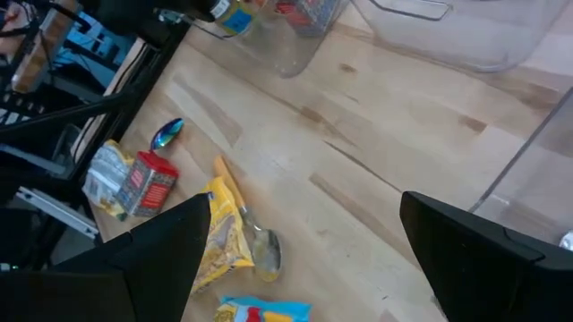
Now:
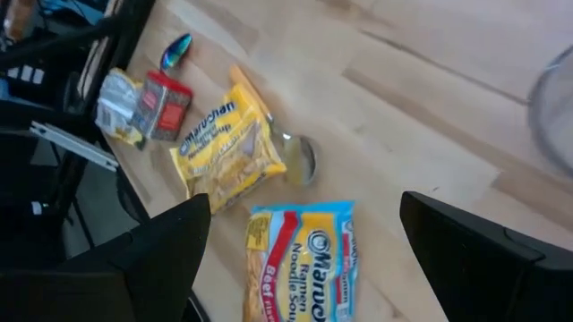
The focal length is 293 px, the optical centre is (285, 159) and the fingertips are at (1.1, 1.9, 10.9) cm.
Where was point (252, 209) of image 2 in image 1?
[221, 299]
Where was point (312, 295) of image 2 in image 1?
out of view
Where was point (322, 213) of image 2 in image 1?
[282, 315]
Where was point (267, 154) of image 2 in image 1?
[237, 248]
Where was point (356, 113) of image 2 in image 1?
[320, 216]
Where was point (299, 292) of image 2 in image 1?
out of view
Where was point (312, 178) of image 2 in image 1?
[277, 274]
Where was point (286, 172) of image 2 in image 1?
[254, 266]
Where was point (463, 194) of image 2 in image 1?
[408, 305]
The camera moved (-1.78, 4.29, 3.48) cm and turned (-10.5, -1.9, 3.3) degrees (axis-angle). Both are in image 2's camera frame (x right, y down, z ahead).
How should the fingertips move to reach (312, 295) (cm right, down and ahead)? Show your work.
Match in image 1: out of view, so can't triangulate
Depth: about 23.2 cm
Right of the camera = (x - centre x) * depth / focal length = (312 - 285) * 23.2 / 293 = 2.1 cm
Down from the camera = (y - centre y) * depth / focal length = (295 - 159) * 23.2 / 293 = 10.8 cm
Offset = (right, down, depth) - fingertips = (2.1, 10.8, 23.2) - (1.1, 1.9, 10.9) = (1.0, 8.9, 12.3) cm
Between the fingers? no
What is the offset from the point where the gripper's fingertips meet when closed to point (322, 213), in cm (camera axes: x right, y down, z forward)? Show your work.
Match in image 1: (282, 315)
Lens distortion: small
With the camera's turn undone = (282, 315) rotated by (10.5, 1.9, -3.3) degrees = (298, 251)
Parallax in y = 251 - 213 = 38 px
Pixels from centre = 251 - 159 = 92 px
Depth = (focal length * move down - pixels from centre * move ahead) / parallax = (293 * 4.29 - 92 * 3.48) / 38 = (1256.97 - 320.16) / 38 = 936.81 / 38 = 24.7 cm
Right of the camera = (x - centre x) * depth / focal length = (322 - 285) * 24.7 / 293 = 3.1 cm
Down from the camera = (y - centre y) * depth / focal length = (213 - 159) * 24.7 / 293 = 4.6 cm
Offset = (right, down, depth) - fingertips = (3.1, 4.6, 24.7) - (1.1, 1.9, 10.9) = (2.0, 2.7, 13.8) cm
Between the fingers? no
